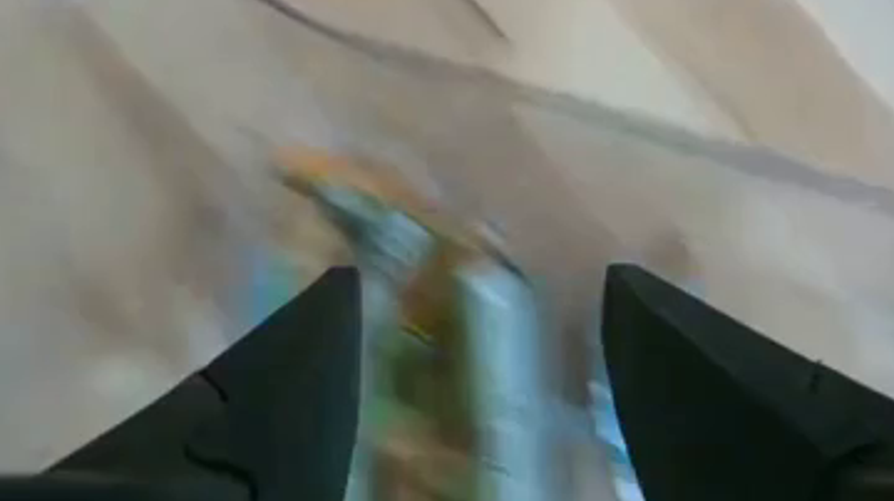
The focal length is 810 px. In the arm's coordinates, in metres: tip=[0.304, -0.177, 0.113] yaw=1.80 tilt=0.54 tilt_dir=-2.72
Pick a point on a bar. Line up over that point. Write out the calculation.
Bar: pixel (465, 378)
Going straight down, the gripper lands at: (509, 309)
Gap right in the picture ≈ -0.011 m
Gap up in the picture ≈ -0.017 m
Picture right, in the arm's axes = (cos(yaw), sin(yaw)) = (cos(1.80), sin(1.80)) = (-0.227, 0.974)
Picture up, in the arm's axes = (-sin(yaw), cos(yaw)) = (-0.974, -0.227)
Move = gap right × picture right + gap up × picture up = -0.011 × (-0.227, 0.974) + (-0.017) × (-0.974, -0.227) = (0.019, -0.007) m
Goal = tip + move = (0.304, -0.177) + (0.019, -0.007) = (0.323, -0.184) m
Length of the move = √(0.019² + (-0.007)²) = 0.02025 m
Lined up already (within 0.02 m)? 0.02025 ≥ 0.02, so no
